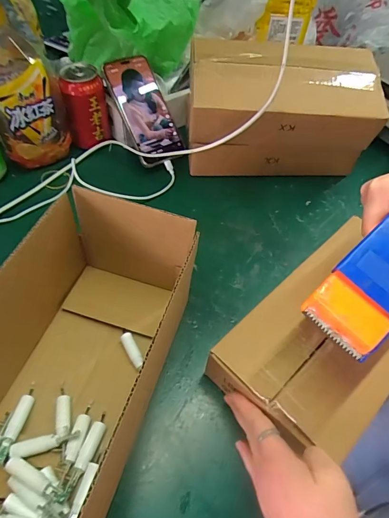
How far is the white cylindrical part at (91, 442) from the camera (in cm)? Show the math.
Endpoints: (104, 413), (78, 469)
Actual span ≈ 5.7 cm
Span in the image = sqrt((104 - 78)^2 + (469 - 413)^2) = 62 px
Focal length ≈ 340 px
Distance from the camera = focal length * actual span / span in the image = 340 * 5.7 / 62 = 31.3 cm
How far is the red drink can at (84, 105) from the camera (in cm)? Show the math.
Endpoints: (70, 62), (91, 148)
Actual span ≈ 13.7 cm
Span in the image = sqrt((91 - 70)^2 + (148 - 62)^2) = 89 px
Distance from the camera = focal length * actual span / span in the image = 340 * 13.7 / 89 = 52.3 cm
